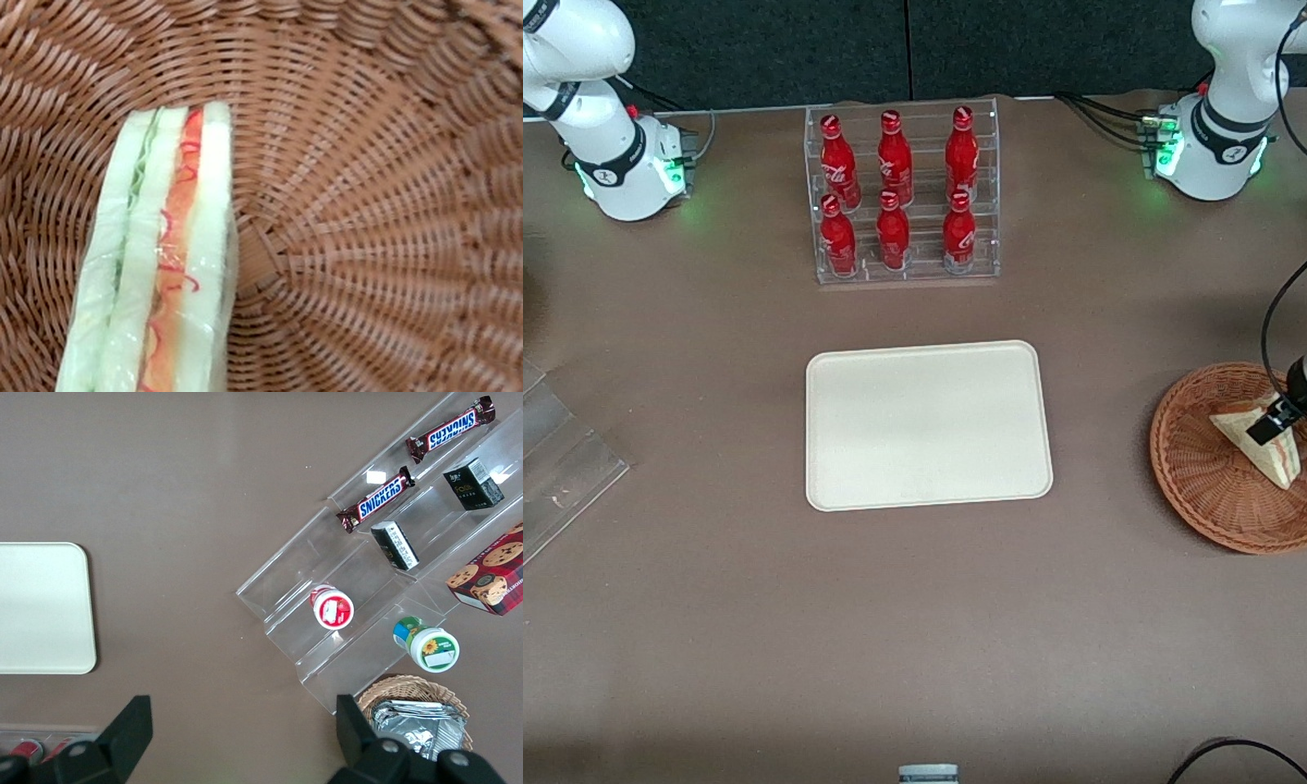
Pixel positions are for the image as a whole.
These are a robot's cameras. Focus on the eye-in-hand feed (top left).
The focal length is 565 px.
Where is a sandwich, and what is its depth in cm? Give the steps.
Position in the image: (147, 304)
Edge pixels: (76, 291), (229, 323)
Size in the image = sqrt((229 - 76)**2 + (323 - 291)**2) = 156 px
True size ~ 5.5 cm
Depth = focal length * true size / size in the image = 565 * 5.5 / 156 = 19.9 cm
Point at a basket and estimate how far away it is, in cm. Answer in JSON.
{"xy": [435, 218], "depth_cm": 26.0}
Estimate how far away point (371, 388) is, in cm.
27.8
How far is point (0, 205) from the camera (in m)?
0.27
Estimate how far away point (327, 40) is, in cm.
25.3
